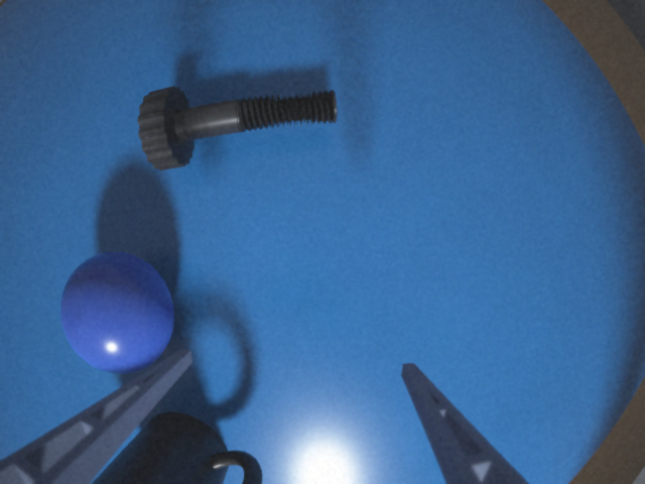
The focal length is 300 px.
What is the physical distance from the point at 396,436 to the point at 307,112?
0.692ft

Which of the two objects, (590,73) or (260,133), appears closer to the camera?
(260,133)

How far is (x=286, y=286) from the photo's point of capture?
6.69 inches

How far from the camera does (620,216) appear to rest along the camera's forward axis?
19.0 centimetres

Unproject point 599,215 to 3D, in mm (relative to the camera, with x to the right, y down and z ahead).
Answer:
(254, -25, 187)

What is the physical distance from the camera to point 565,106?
0.623 ft

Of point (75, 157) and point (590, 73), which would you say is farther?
point (590, 73)

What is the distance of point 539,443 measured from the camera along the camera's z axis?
0.175 m

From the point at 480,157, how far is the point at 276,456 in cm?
25.0

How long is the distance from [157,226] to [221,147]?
0.064m

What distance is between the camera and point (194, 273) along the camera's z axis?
0.167m

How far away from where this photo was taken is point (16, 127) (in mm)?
161

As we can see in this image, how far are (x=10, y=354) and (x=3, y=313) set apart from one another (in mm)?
40

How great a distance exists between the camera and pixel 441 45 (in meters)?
0.184

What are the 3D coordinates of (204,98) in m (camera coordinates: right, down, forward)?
(-0.080, -0.097, 0.172)

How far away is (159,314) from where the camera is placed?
126mm
